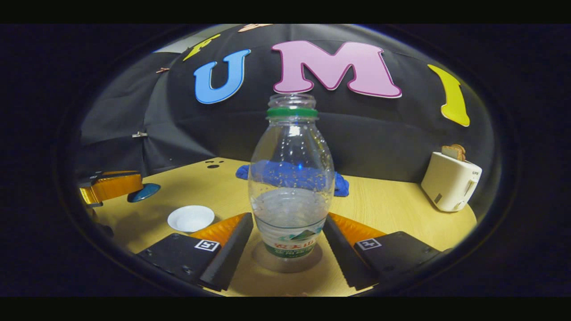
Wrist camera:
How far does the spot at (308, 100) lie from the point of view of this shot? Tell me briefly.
I'd estimate 8.5 centimeters.

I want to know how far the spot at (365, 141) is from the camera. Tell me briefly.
37.8 centimeters from the camera.

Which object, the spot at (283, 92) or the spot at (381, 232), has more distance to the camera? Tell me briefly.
It would be the spot at (283, 92).

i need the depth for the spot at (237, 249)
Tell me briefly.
It's 8.2 centimeters away.

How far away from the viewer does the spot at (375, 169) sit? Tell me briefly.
The spot at (375, 169) sits about 42.1 centimeters away.

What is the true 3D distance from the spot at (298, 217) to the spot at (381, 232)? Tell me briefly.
That's roughly 7.6 centimeters.

